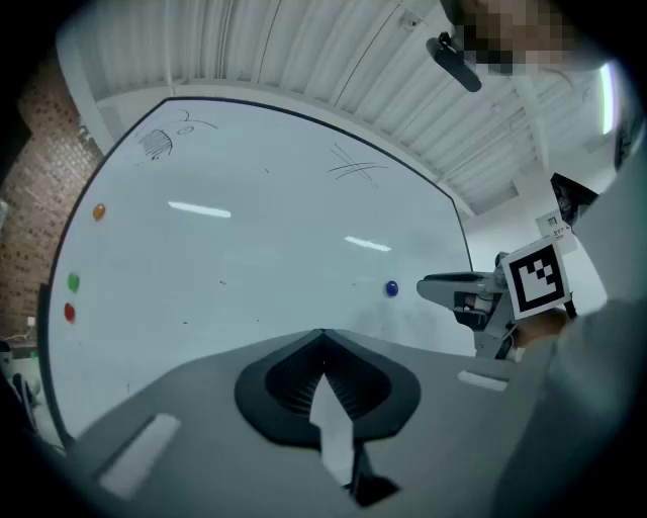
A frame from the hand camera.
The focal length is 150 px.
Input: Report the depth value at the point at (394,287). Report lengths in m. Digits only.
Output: 0.266
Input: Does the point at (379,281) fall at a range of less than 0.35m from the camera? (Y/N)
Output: Y
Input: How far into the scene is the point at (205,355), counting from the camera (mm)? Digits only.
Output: 139
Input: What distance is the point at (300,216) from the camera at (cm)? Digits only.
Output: 24.3
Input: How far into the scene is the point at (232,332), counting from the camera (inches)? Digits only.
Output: 6.3
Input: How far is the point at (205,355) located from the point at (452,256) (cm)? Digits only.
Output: 65.0
